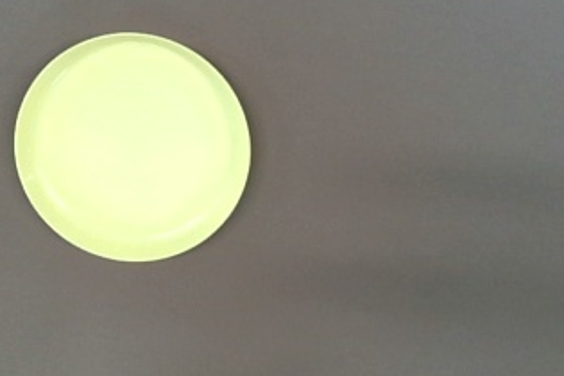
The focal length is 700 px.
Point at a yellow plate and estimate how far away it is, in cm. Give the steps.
Pixel: (129, 140)
Endpoints: (15, 146), (249, 146)
Apparent size = 249 − 15 = 234 px
Actual size ≈ 18.7 cm
Distance from the camera = focal length × actual size / apparent size = 700 × 18.7 / 234 = 55.9 cm
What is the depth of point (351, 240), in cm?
57.8
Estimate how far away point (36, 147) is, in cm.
55.7
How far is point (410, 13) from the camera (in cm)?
52.4
